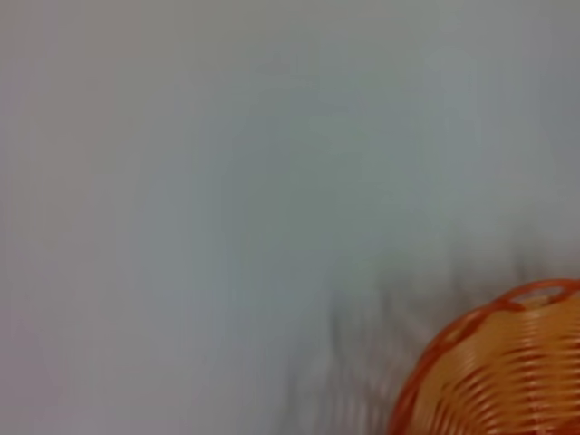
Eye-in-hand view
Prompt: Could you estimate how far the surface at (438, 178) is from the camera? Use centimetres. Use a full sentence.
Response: The distance between the lens and the surface at (438, 178) is 22.1 cm.

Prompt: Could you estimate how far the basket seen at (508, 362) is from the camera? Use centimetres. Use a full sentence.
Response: The distance between the lens and the basket seen at (508, 362) is 20.1 cm.

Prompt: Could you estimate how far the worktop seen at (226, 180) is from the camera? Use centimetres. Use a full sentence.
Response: The distance between the lens and the worktop seen at (226, 180) is 21.6 cm.

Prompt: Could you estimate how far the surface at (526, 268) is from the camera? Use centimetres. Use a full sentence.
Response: The distance between the lens and the surface at (526, 268) is 21.8 cm.

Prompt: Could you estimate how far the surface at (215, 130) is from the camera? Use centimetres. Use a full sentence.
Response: The distance between the lens and the surface at (215, 130) is 21.8 cm.

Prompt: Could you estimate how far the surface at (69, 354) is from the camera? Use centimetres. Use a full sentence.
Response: The distance between the lens and the surface at (69, 354) is 20.4 cm.

